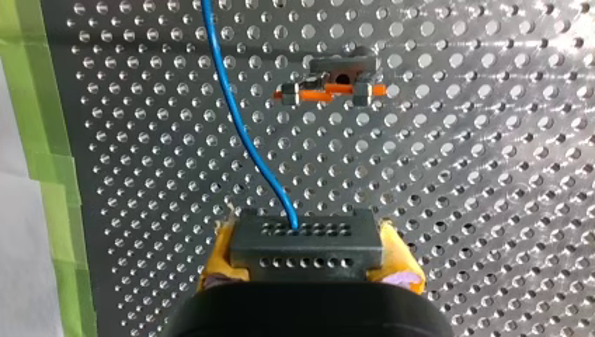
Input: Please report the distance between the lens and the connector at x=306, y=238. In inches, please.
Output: 4.9 inches
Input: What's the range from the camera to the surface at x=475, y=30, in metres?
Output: 0.273 metres
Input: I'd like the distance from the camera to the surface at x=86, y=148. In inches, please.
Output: 14.5 inches
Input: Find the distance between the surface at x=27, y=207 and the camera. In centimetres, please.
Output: 40.7 centimetres
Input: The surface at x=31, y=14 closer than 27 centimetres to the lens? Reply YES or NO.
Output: NO
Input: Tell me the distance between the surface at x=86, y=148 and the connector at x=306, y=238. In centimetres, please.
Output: 31.1 centimetres
